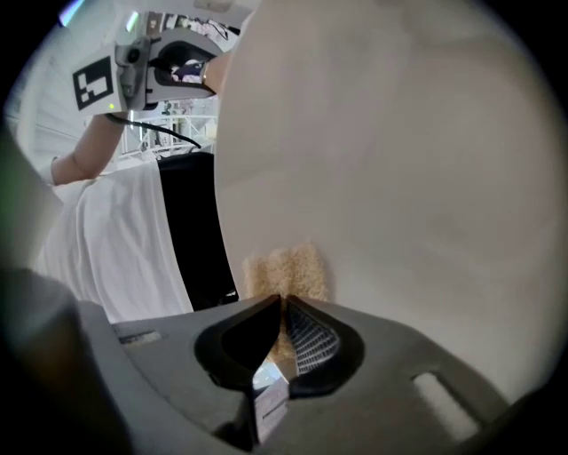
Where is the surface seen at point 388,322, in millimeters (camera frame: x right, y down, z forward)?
(53, 49, 50)

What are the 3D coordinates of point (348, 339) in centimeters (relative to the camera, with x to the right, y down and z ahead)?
(2.8, 5.0, 4.5)

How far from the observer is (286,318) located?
0.319 feet

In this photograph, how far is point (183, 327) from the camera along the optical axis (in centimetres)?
4.5

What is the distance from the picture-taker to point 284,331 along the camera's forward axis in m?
0.099

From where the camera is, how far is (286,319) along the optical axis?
0.097m

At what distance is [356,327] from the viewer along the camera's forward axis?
52 millimetres

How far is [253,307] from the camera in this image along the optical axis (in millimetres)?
78

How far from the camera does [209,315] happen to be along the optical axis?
0.059 metres

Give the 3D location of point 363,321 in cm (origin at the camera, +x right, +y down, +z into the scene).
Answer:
(4.1, 5.0, 5.6)

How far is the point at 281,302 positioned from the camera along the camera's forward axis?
0.329 ft

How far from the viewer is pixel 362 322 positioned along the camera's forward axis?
0.182 ft
